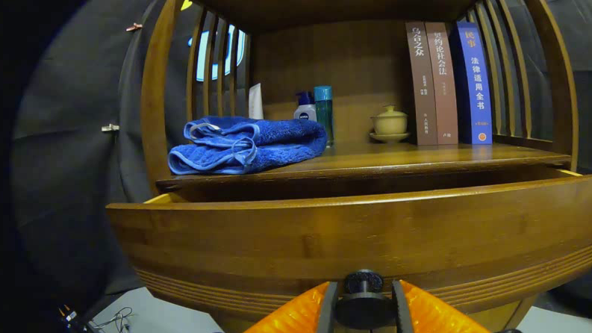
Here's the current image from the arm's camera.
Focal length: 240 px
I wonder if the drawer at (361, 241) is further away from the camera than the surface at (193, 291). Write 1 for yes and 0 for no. 0
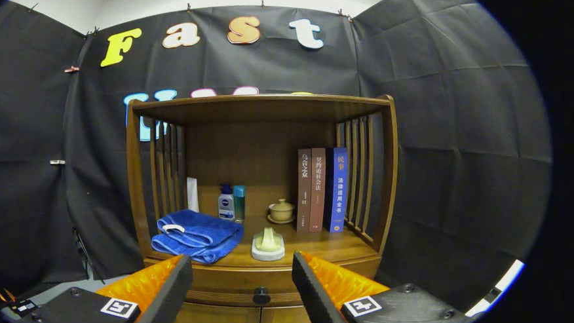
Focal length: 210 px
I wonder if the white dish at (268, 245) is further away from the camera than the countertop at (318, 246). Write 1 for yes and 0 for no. 0
